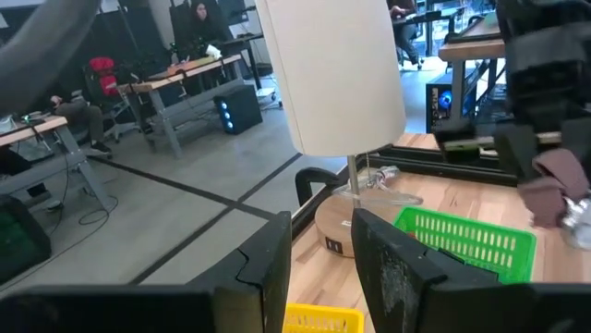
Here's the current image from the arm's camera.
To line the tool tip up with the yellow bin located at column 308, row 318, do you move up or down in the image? In the wrist camera image, pointing straight at the yellow bin located at column 308, row 318 requires the gripper to move down.
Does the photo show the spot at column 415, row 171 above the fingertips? Yes.
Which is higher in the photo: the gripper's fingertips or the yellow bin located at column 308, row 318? The gripper's fingertips are higher in the photo.
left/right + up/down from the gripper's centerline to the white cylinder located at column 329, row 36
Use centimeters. Relative to where the gripper currently aims, the white cylinder located at column 329, row 36 lies 2.2 cm to the right and 7.9 cm up.
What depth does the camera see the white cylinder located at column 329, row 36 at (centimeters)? The image puts the white cylinder located at column 329, row 36 at a depth of 30.5 cm.
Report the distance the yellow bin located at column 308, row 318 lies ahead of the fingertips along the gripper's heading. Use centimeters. The approach-axis offset between the TCP and the yellow bin located at column 308, row 318 is 14.6 cm.
